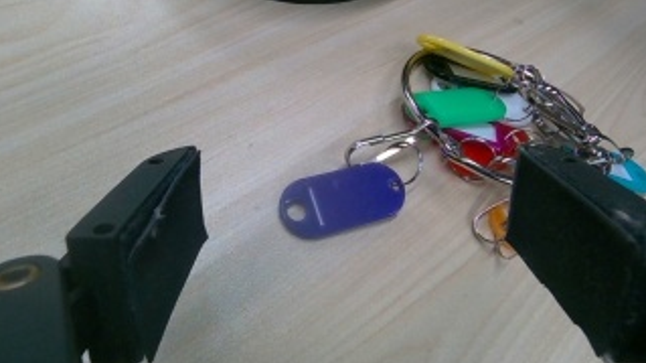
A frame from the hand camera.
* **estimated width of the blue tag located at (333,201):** 2.1 cm
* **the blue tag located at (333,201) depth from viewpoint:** 15.4 cm
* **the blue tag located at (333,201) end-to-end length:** 4.8 cm
